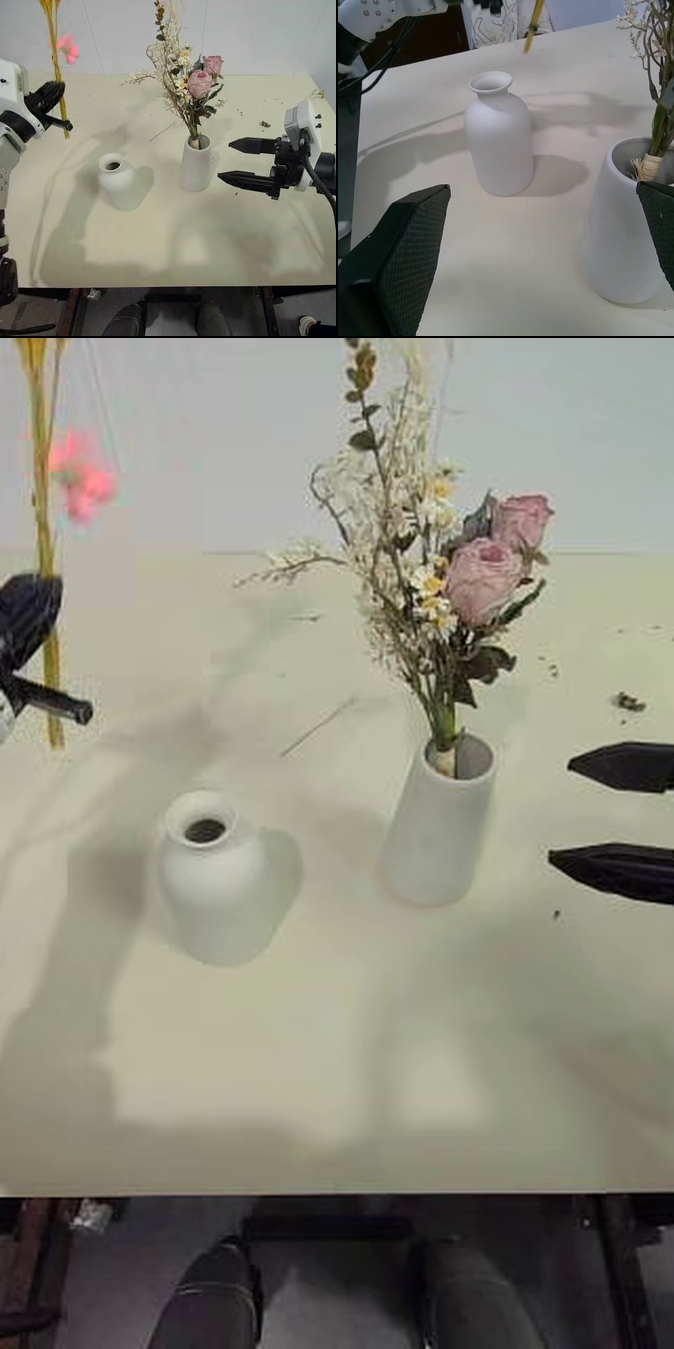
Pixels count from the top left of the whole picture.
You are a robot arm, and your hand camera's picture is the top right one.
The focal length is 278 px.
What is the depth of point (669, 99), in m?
0.163
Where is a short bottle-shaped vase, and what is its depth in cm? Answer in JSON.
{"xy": [498, 137], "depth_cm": 28.8}
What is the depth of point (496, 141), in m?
0.291
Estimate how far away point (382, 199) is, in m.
0.357
